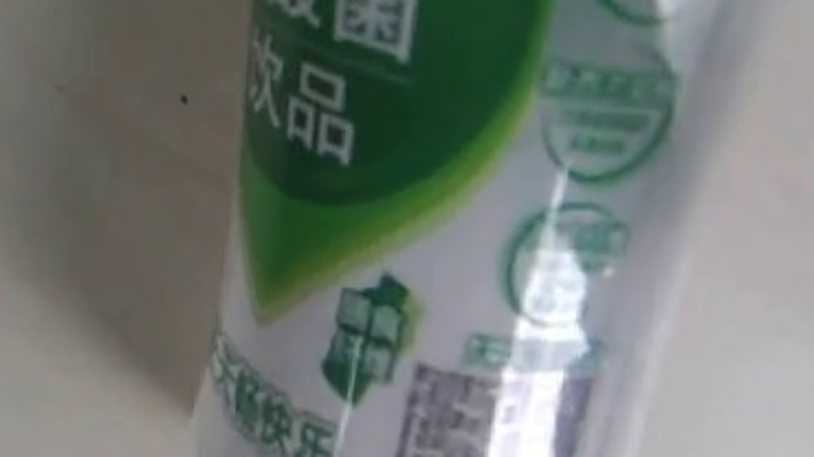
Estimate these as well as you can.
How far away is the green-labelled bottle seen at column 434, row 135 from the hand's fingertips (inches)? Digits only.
1.2
